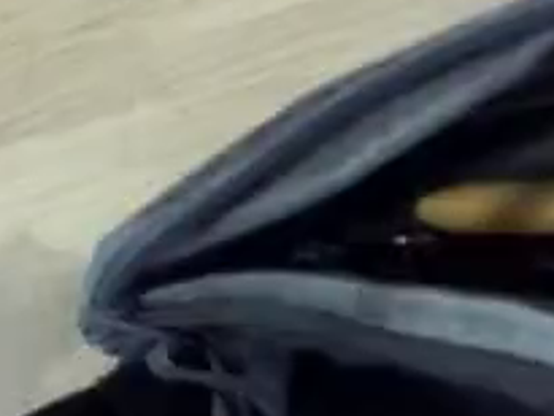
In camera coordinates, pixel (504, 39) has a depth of 17.5cm.
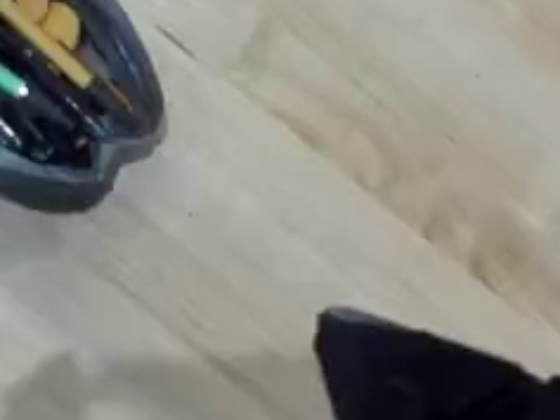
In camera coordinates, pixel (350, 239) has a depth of 51.9cm.
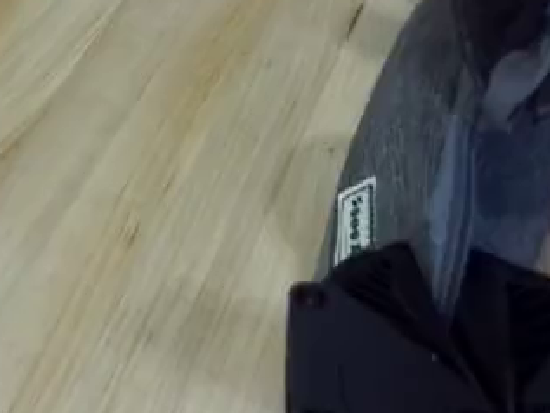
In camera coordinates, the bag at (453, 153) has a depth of 19.1cm.
